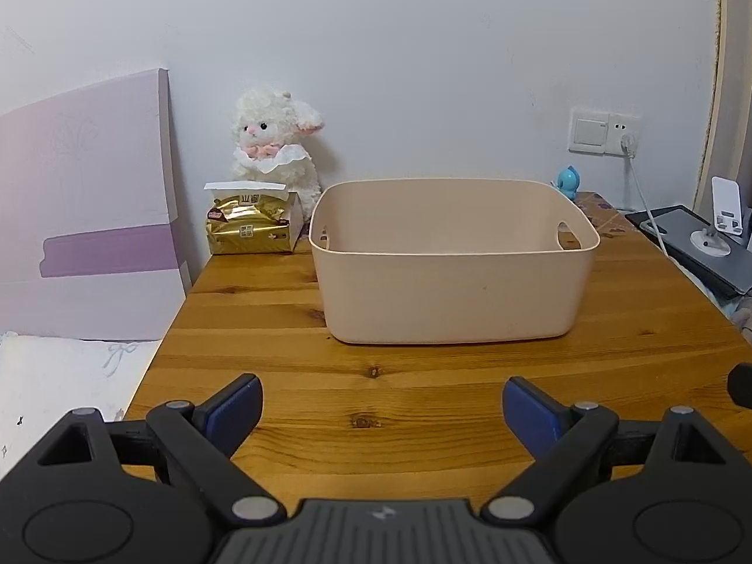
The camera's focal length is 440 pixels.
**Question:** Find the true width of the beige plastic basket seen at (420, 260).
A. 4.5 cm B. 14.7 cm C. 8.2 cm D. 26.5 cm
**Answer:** D.

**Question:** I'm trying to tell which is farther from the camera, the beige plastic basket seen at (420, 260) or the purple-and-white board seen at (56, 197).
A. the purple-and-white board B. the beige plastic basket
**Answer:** A.

